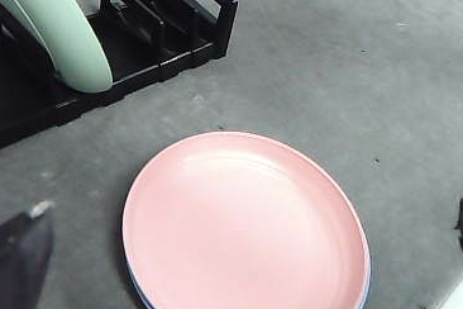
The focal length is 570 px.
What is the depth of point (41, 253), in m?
0.117
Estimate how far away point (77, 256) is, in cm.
44.9
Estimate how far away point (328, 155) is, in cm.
59.3
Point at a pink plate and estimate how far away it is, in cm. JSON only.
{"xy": [246, 248], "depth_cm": 48.0}
